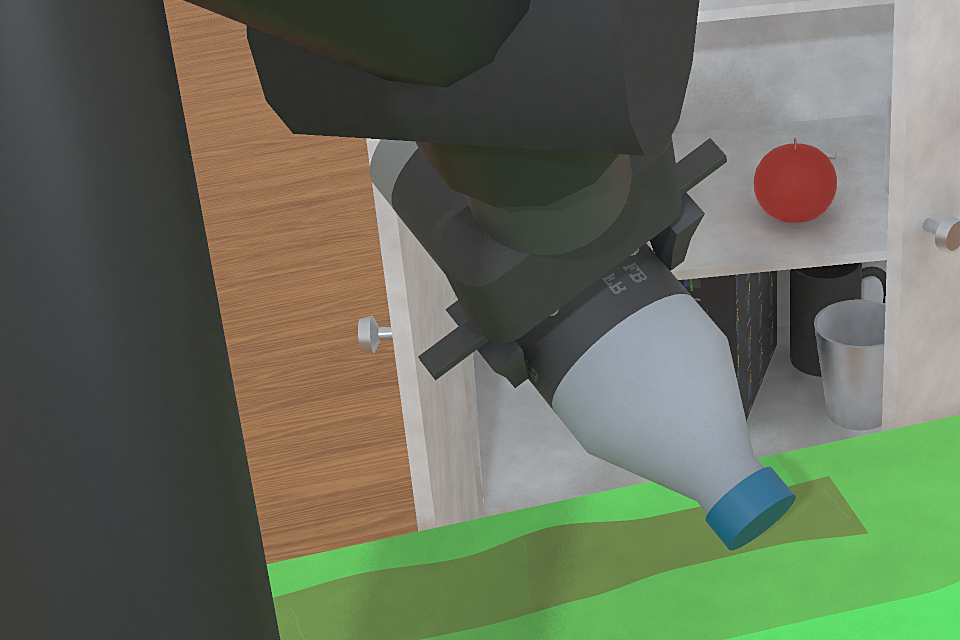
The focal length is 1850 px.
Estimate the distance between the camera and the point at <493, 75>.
42cm from the camera.
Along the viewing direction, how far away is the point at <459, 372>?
Roughly 163cm.
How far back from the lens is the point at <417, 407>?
About 135cm from the camera.
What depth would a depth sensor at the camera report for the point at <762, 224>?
168cm.
